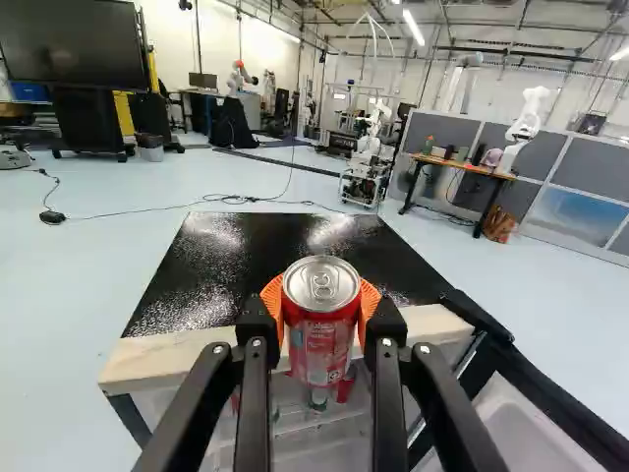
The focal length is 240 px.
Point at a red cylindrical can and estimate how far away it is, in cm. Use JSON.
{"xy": [319, 284], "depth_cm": 17.3}
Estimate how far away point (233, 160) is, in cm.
417.8
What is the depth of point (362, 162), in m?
2.898
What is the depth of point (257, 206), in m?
2.568
